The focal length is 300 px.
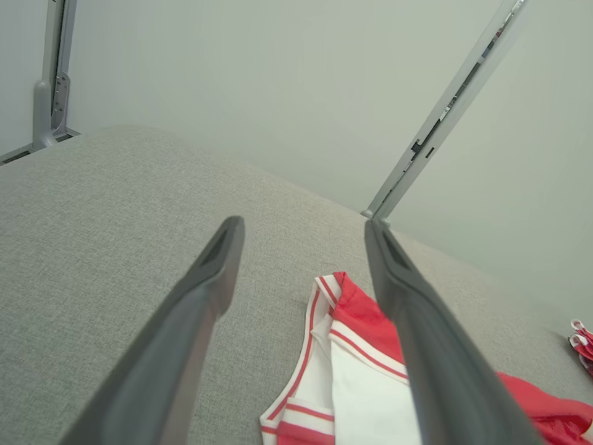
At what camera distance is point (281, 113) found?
2.771ft

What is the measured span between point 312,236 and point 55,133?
90.0cm

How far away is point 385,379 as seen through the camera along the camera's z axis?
0.266 metres

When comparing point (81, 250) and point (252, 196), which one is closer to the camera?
point (81, 250)

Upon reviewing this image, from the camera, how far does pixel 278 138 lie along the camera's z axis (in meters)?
0.880

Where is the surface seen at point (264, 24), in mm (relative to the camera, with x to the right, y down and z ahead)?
(-82, -503, 739)

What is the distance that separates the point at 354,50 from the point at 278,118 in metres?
0.268

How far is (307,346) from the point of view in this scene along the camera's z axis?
283 millimetres

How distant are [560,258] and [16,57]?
1.607 meters

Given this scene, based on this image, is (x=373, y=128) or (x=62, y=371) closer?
(x=62, y=371)

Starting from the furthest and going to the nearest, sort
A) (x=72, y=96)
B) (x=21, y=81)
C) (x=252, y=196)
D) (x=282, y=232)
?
(x=72, y=96) > (x=21, y=81) > (x=252, y=196) > (x=282, y=232)

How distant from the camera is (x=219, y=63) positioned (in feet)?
2.590

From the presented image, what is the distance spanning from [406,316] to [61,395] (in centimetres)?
22.8

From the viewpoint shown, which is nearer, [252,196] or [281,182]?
[252,196]

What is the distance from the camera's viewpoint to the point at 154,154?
439 mm

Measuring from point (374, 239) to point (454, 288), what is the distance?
47.3cm

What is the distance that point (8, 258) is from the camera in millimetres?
230

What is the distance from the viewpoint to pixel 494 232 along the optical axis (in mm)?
971

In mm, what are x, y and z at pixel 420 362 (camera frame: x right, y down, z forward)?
(27, 31, 66)

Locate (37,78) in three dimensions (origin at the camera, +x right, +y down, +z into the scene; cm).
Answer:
(-62.7, -34.8, 68.7)

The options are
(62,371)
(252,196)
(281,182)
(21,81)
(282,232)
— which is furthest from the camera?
(21,81)

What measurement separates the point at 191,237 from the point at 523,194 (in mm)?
1000

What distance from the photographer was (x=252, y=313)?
28.6 centimetres
